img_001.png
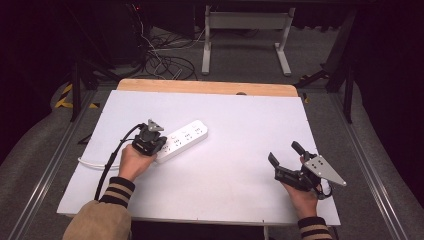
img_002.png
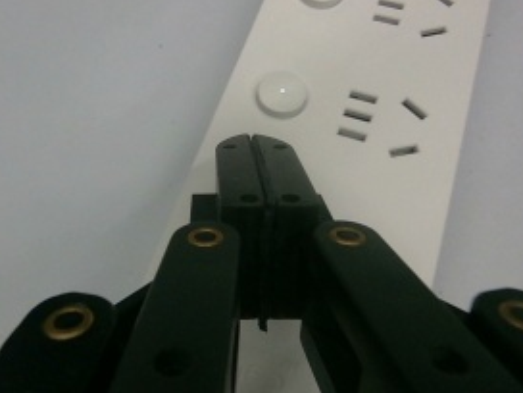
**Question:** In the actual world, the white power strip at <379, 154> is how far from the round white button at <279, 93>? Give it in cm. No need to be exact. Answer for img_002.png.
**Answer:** 3

